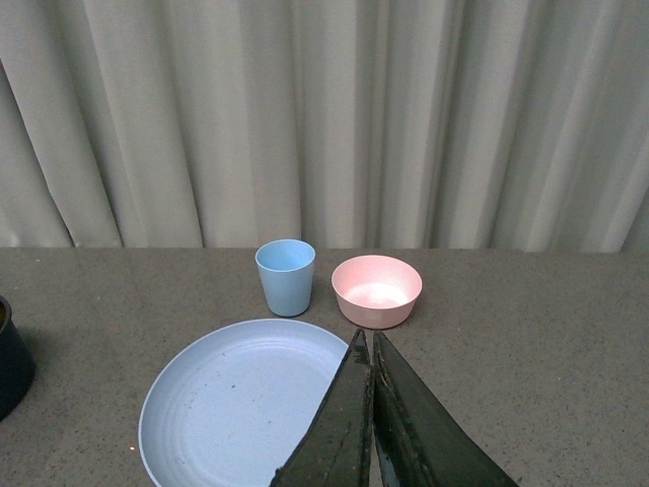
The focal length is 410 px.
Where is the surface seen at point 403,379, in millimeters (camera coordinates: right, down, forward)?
(16, 26, 80)

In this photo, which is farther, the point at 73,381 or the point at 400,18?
the point at 400,18

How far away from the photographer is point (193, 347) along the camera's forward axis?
17.83 inches

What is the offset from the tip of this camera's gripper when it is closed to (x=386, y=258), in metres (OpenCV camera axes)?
(0.083, -0.008, 0.492)

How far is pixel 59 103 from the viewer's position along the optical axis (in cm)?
57.0

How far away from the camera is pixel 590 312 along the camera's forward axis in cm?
54.9

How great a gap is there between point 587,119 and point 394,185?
29.3 cm

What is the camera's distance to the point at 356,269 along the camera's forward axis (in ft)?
1.937

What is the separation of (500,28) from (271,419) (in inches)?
22.25

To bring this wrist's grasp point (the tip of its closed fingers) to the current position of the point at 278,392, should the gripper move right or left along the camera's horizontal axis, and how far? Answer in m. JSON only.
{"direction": "left", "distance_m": 0.057}

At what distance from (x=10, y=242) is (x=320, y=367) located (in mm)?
630

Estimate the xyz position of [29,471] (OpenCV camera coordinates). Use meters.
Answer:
(-0.268, 0.203, 0.364)

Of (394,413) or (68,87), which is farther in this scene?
(68,87)

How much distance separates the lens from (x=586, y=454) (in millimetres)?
371

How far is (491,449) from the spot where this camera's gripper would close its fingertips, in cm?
35.4

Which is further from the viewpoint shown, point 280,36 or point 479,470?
point 280,36

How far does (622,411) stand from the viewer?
410 mm

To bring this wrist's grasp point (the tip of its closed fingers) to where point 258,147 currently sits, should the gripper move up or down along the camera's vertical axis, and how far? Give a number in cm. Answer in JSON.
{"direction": "up", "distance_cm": 17.3}

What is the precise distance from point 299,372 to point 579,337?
35.6 centimetres

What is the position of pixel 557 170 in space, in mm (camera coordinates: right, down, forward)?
(360, -120, 621)

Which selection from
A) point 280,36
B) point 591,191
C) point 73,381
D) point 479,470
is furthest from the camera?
point 591,191

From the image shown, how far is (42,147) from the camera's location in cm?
59.4

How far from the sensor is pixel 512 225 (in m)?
0.708

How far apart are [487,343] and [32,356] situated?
55.7cm

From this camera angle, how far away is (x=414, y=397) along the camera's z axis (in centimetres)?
7.5

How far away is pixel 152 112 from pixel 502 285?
1.885ft

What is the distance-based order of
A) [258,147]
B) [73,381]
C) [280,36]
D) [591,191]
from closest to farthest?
[73,381], [280,36], [258,147], [591,191]
